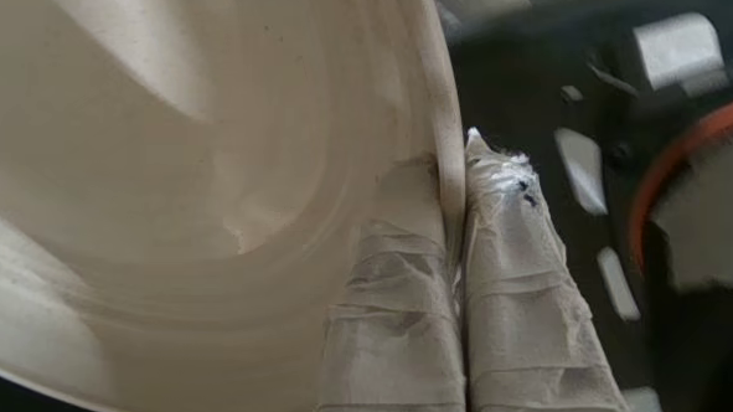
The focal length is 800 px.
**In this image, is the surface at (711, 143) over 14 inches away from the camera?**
Nope

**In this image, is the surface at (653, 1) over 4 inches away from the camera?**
Yep

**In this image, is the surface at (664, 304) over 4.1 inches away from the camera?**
Yep

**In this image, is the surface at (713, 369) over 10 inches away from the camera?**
Nope

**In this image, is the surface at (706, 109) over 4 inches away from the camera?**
Yep

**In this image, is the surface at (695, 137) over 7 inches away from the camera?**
Yep

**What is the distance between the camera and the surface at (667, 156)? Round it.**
9 inches

